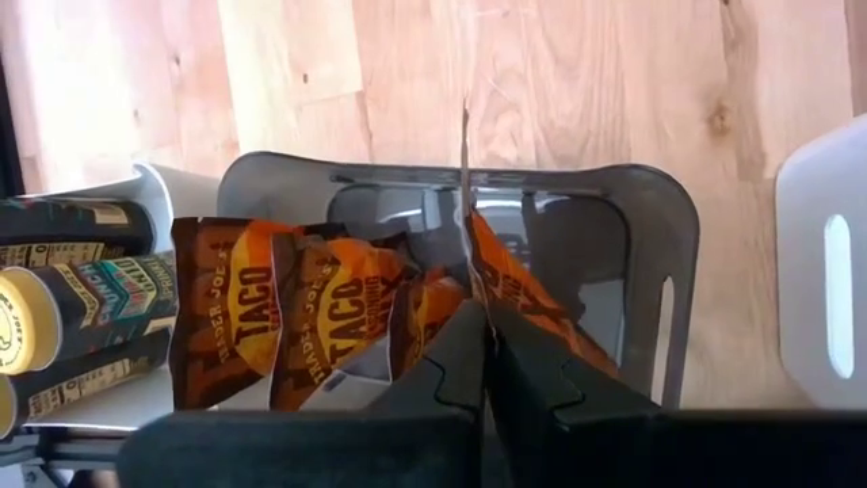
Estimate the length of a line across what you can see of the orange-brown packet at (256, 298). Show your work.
Real size ≈ 7.4 cm
Edges: (255, 382), (258, 222)
Size in the image = √((258 − 255)² + (382 − 222)²) = 160 px
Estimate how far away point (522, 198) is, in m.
0.239
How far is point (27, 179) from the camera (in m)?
0.340
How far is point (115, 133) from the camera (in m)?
0.313
